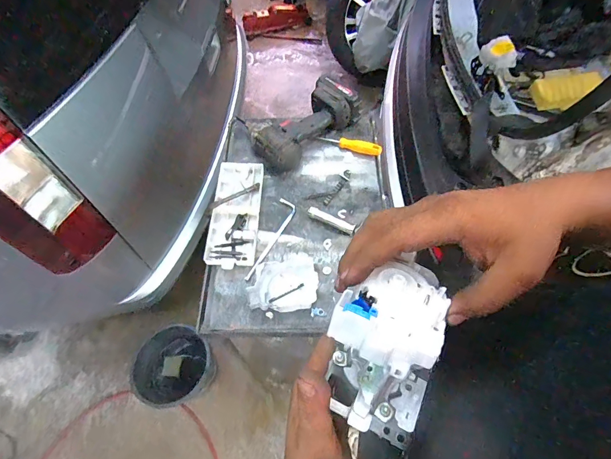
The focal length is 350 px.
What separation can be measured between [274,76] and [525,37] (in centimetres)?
129.5

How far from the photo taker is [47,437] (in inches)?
51.45

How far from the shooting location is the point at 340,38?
1856 millimetres

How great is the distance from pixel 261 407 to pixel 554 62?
1768mm

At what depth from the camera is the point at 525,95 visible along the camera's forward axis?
1.243 meters

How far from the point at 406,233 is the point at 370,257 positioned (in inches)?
1.19

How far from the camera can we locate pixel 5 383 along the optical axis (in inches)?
54.91

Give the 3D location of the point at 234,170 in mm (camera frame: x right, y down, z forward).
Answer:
(-144, -120, 707)

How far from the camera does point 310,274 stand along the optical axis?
1.938 ft

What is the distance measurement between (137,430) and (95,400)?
21.2cm

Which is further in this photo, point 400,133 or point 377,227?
point 400,133

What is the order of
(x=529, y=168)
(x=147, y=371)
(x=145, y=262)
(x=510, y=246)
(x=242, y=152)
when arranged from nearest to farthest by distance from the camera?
1. (x=510, y=246)
2. (x=242, y=152)
3. (x=529, y=168)
4. (x=145, y=262)
5. (x=147, y=371)

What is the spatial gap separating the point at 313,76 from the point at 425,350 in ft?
7.219

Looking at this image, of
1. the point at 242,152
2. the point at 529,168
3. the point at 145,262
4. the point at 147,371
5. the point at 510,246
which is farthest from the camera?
the point at 147,371

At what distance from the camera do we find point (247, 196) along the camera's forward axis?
0.679 metres

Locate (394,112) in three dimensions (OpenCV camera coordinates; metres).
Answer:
(0.353, -0.466, 1.377)

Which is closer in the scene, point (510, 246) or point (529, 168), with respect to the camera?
point (510, 246)

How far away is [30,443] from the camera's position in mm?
1317

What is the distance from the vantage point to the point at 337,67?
2200 mm

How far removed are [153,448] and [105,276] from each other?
65.2cm

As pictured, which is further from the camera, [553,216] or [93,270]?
[93,270]

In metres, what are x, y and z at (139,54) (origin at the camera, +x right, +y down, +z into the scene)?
(-0.506, -0.533, 1.059)

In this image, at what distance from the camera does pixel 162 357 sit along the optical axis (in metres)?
1.292
